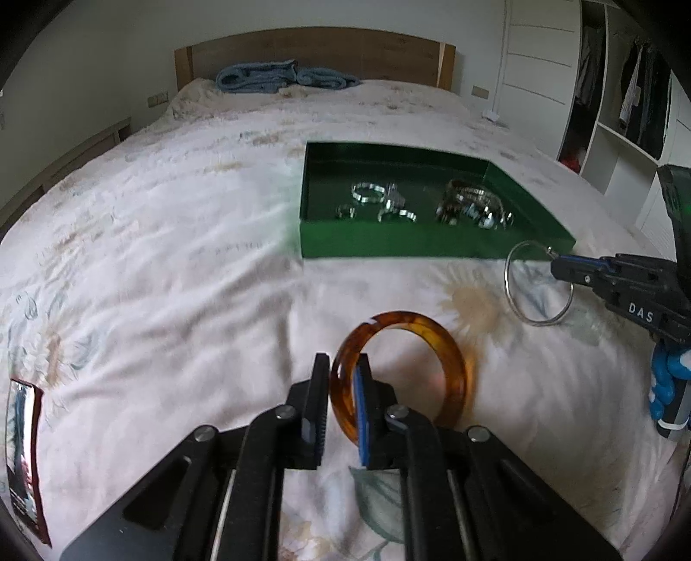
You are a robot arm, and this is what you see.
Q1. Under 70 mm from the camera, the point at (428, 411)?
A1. no

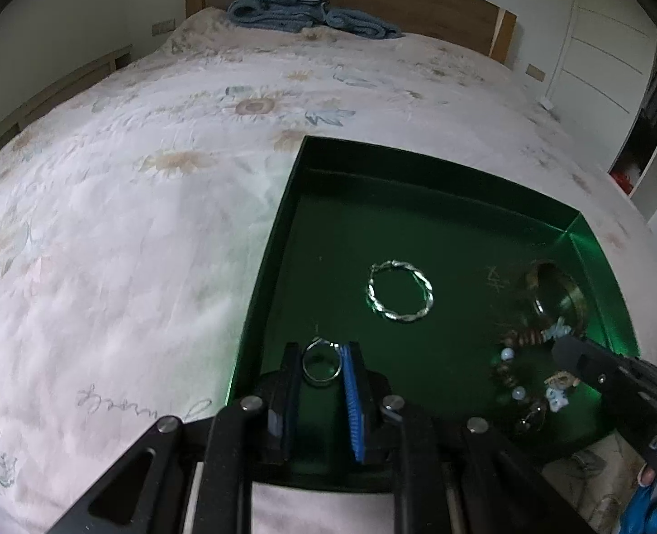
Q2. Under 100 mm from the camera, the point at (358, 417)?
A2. yes

